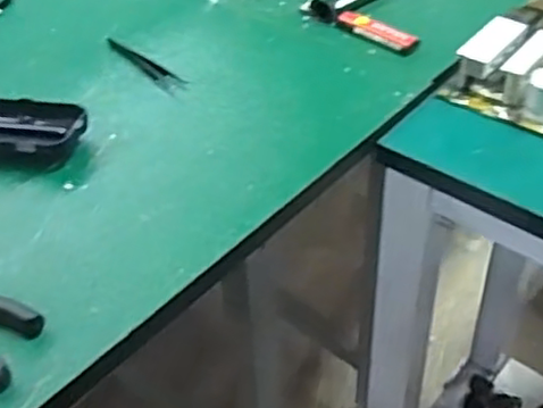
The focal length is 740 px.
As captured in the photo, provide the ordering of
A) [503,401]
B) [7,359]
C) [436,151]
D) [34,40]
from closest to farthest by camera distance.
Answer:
[7,359], [436,151], [34,40], [503,401]

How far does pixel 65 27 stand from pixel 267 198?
1.062 feet

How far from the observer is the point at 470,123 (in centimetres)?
56.9

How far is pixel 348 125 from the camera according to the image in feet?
1.836

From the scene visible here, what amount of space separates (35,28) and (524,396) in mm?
792

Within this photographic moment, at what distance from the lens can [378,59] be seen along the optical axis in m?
0.627

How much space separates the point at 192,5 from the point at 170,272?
36.3cm

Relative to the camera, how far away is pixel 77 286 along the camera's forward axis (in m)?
0.448

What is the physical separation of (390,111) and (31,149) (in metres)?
0.271

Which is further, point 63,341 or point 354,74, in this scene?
point 354,74

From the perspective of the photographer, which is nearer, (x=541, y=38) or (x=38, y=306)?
(x=38, y=306)

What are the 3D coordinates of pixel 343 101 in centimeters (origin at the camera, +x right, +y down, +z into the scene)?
(5.6, -8.2, 58.3)

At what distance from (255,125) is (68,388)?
247mm

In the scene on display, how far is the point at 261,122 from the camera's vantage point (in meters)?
0.569

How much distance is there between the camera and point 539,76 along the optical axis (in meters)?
0.548

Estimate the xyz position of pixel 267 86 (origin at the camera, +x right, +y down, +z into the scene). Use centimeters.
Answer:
(-0.4, -9.8, 60.6)

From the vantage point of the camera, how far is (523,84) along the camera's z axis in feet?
1.816

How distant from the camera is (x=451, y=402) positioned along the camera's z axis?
3.515ft

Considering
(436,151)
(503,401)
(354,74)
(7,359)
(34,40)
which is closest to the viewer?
(7,359)

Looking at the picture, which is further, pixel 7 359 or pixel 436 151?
pixel 436 151

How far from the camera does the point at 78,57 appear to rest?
0.647 meters

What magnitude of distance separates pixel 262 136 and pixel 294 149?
1.11 inches

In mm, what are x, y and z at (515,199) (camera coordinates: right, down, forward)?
(161, -5, 513)
